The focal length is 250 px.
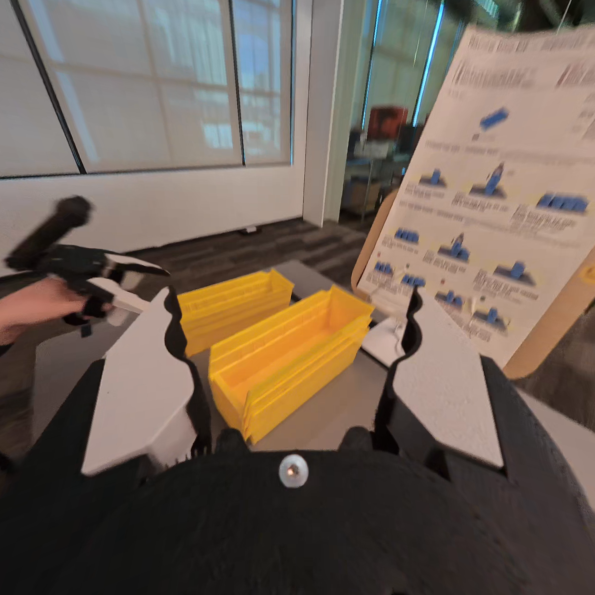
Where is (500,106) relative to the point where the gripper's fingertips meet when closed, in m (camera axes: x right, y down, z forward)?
(0.308, -0.275, 0.223)

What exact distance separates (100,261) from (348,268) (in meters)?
2.338

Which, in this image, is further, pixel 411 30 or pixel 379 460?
pixel 411 30

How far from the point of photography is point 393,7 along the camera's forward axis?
3344 millimetres

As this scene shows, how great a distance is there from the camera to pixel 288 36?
2693 millimetres

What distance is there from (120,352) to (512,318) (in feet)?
1.558

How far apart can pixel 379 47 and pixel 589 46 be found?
14.975 feet

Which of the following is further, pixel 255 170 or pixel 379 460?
pixel 255 170

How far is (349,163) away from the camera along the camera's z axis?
352.9cm

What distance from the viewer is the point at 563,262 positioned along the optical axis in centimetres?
33.2

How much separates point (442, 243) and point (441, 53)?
6009 mm

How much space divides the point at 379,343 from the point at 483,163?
399mm

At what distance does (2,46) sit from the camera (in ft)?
5.374

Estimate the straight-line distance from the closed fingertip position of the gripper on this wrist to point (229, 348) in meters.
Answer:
0.273

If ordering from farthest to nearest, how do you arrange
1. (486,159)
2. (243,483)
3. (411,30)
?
(411,30) → (486,159) → (243,483)

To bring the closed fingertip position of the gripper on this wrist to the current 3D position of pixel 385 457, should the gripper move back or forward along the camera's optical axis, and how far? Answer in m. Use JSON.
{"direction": "back", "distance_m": 0.101}

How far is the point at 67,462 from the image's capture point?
0.055 meters

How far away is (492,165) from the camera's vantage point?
15.11 inches

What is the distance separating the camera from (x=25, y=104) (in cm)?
179.6

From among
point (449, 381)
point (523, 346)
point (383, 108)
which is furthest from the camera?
point (383, 108)

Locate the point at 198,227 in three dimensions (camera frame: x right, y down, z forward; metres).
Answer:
(-1.153, -0.811, 2.908)

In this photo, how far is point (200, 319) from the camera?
506 mm

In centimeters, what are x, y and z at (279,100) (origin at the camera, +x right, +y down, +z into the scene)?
(-21.6, -231.5, 293.0)

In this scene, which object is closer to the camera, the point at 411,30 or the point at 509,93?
the point at 509,93

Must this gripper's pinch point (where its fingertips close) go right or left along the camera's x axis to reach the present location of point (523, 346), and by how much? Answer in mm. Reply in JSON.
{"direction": "right", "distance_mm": 331}

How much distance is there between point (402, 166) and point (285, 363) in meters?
4.635

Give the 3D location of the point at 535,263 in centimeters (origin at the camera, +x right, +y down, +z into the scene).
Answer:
(33.5, -4.8, 35.1)
